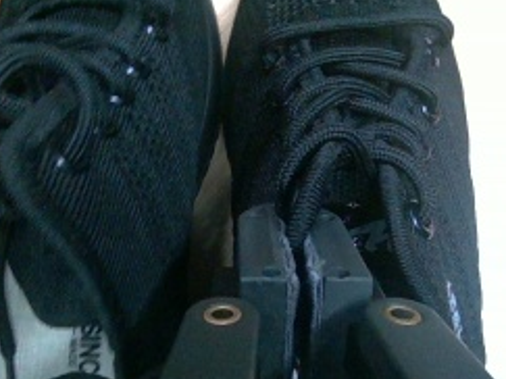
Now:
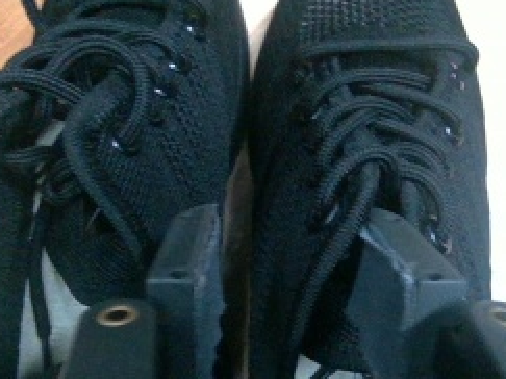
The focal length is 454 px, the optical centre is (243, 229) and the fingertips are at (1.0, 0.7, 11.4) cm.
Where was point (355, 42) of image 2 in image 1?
[325, 22]
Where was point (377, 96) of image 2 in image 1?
[350, 77]
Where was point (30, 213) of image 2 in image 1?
out of view
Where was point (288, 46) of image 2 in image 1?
[257, 31]
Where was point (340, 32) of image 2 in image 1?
[309, 11]
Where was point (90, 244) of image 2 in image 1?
[45, 262]
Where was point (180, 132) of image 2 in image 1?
[138, 141]
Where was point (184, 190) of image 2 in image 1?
[142, 204]
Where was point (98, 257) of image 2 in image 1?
[55, 275]
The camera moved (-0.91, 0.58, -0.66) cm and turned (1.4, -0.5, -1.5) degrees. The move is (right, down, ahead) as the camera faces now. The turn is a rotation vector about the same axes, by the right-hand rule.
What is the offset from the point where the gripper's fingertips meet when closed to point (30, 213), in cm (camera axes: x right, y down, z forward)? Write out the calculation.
In image 1: out of view, so can't triangulate
Estimated depth: about 10.6 cm
Right of the camera = (x - centre x) * depth / focal length = (30 - 243) * 10.6 / 454 = -5.0 cm
Down from the camera = (y - centre y) * depth / focal length = (213 - 229) * 10.6 / 454 = -0.4 cm
From the fingertips = (right, down, depth) - fingertips = (-5.0, -0.4, 10.6) - (1.0, 0.7, 11.4) = (-6.0, -1.1, -0.8) cm
If I closed now, would that point be between the fingertips? no
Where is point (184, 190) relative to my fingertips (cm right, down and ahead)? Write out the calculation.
In image 1: (142, 204)
Lens distortion: small
Without the rotation = (142, 204) rotated by (-1.4, 0.5, 1.5) degrees = (147, 213)
Shift in x = 147 - 184 = -37 px
Pixels from centre = 147 - 243 = -96 px
Depth = (focal length * move right - pixels from centre * move ahead) / shift = (454 * (-0.91) - (-96) * (-0.66)) / (-37) = (-413.14 - 63.36) / (-37) = -476.5 / (-37) = 12.9 cm
Right of the camera = (x - centre x) * depth / focal length = (184 - 243) * 12.9 / 454 = -1.7 cm
Down from the camera = (y - centre y) * depth / focal length = (190 - 229) * 12.9 / 454 = -1.1 cm
From the fingertips = (right, down, depth) - fingertips = (-1.7, -1.1, 12.9) - (1.0, 0.7, 11.4) = (-2.7, -1.8, 1.5) cm
If I closed now, would that point be between the fingertips? no
